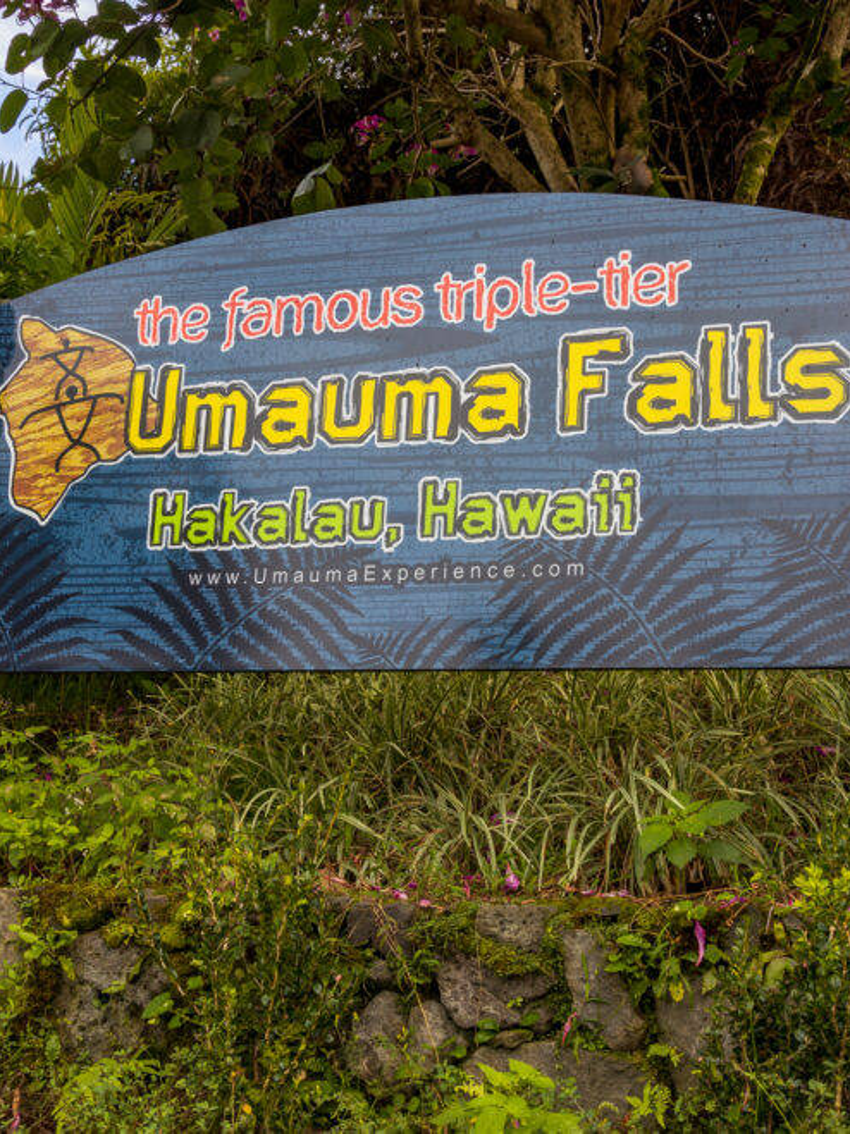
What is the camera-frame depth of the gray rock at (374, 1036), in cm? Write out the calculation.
Edges: (384, 991), (384, 1081)
Physical span across the view ≈ 24.1 cm
Span in the image = 1081 - 991 = 90 px
Focal length ≈ 1280 px
Distance from the camera = focal length · physical span / span in the image = 1280 · 24.1 / 90 = 342.8 cm
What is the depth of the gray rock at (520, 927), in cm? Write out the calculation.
Edges: (476, 914), (546, 929)
Physical span across the view ≈ 18.8 cm
Span in the image = √((546 - 476)² + (929 - 914)²) = 72 px
Distance from the camera = focal length · physical span / span in the image = 1280 · 18.8 / 72 = 334.2 cm
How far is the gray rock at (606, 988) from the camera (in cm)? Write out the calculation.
Edges: (564, 931), (627, 1051)
Physical span across the view ≈ 34.8 cm
Span in the image = √((627 - 564)² + (1051 - 931)²) = 136 px
Distance from the camera = focal length · physical span / span in the image = 1280 · 34.8 / 136 = 327.5 cm
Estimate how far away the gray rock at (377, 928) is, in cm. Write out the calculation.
Edges: (345, 919), (414, 919)
Physical span across the view ≈ 18.8 cm
Span in the image = 414 - 345 = 69 px
Distance from the camera = focal length · physical span / span in the image = 1280 · 18.8 / 69 = 348.8 cm
